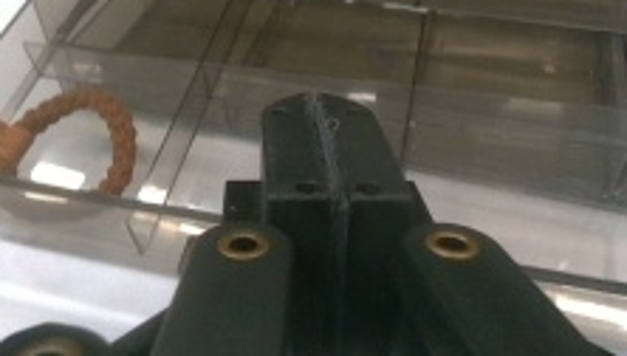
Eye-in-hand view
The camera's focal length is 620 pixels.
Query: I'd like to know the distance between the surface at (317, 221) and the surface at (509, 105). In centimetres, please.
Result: About 14.6 centimetres apart.
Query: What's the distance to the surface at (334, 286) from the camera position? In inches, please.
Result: 3.2 inches.
